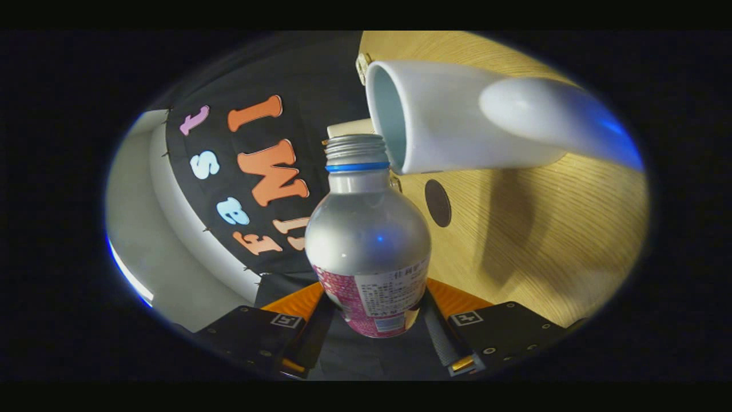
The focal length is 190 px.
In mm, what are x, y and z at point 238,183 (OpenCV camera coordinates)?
(-626, -163, 727)

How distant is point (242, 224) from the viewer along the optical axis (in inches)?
33.34

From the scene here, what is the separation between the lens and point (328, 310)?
0.379ft

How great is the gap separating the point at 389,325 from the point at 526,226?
0.137 metres

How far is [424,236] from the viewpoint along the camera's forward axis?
0.090 metres

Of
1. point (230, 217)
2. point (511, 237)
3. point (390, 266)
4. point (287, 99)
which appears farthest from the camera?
point (230, 217)

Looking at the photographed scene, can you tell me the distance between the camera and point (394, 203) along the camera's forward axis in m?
0.087

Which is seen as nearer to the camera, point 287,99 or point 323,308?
point 323,308

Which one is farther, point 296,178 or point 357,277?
point 296,178

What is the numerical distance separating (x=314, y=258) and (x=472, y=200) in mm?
190

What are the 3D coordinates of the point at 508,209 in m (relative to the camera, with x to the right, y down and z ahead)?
(0.123, -0.005, 0.134)

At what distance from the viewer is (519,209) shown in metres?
0.118

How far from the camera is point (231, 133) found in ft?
1.929

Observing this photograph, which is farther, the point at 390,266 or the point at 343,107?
the point at 343,107

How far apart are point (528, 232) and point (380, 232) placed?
0.422ft

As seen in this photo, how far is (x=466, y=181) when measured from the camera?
19.6cm

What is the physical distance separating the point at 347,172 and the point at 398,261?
0.170 feet

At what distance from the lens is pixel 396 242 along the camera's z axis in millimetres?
81

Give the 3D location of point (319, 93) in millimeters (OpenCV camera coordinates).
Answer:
(-198, -546, 579)

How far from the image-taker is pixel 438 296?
4.12 inches

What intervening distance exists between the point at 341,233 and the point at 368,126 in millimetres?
428

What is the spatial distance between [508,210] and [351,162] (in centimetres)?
14.4

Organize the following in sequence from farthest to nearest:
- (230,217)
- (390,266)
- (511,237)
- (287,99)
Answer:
(230,217) → (287,99) → (511,237) → (390,266)
